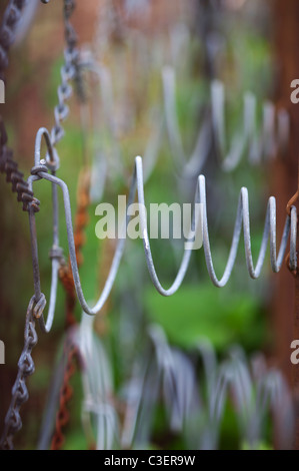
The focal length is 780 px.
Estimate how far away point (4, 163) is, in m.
0.331
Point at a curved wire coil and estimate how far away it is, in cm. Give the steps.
Position in the image: (146, 242)
Opposite edges: (32, 238), (294, 242)
Size in the image = sqrt((294 - 32)^2 + (242 - 238)^2) = 262 px
Real size ≈ 12.0 cm
Distance from the camera = focal length * real size / size in the image = 780 * 12.0 / 262 = 35.7 cm
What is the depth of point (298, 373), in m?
0.361
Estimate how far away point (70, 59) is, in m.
0.406
